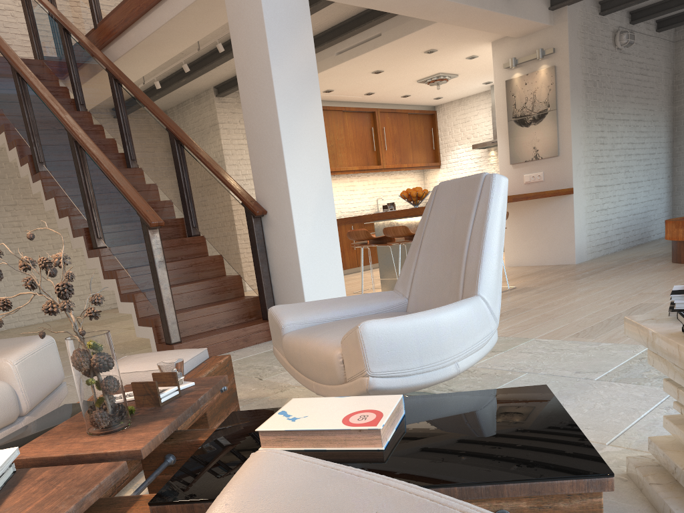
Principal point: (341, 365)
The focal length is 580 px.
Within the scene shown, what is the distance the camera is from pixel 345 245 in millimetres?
9803

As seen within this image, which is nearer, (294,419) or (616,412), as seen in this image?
(294,419)

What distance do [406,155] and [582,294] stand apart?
672 cm

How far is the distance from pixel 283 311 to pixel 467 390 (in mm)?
971

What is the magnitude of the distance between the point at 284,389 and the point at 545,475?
2280 mm

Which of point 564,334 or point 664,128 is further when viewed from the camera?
point 664,128

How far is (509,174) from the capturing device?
7567 mm

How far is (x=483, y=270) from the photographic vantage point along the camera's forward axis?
2.37 meters

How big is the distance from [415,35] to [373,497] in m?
7.09

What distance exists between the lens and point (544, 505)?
3.82ft

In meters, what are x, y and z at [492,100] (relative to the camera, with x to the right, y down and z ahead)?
(2.60, -4.57, 10.07)

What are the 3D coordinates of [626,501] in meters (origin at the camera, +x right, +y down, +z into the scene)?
(0.81, 0.39, 1.66)

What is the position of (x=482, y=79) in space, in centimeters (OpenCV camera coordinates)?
(228, -463, 946)

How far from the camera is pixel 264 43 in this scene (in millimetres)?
4197

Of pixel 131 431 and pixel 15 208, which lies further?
pixel 15 208

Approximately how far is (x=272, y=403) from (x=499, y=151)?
5944 mm

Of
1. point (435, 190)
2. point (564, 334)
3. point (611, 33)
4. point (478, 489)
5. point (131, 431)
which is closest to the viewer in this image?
point (478, 489)

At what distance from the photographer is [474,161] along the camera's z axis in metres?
11.0

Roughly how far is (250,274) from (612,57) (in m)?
5.78

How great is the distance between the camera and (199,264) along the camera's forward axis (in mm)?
5168

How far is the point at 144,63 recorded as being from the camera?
21.3ft

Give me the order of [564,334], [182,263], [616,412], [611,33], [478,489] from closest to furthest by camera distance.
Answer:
1. [478,489]
2. [616,412]
3. [564,334]
4. [182,263]
5. [611,33]

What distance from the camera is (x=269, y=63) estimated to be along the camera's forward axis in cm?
421
